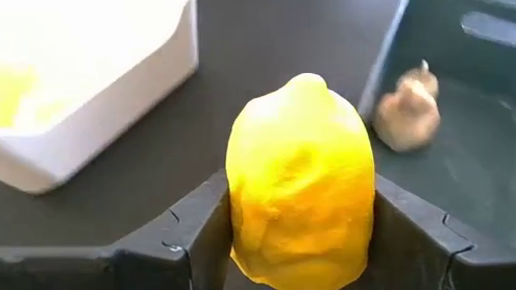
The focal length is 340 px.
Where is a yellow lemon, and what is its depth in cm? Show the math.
Location: (299, 153)
Edges: (229, 186), (373, 186)
Size in the image = 373 − 229 = 144 px
Physical size ≈ 3.8 cm
Distance = focal length × physical size / size in the image = 340 × 3.8 / 144 = 9.0 cm
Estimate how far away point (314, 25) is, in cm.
34.8
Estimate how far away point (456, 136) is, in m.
0.269
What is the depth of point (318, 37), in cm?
33.8
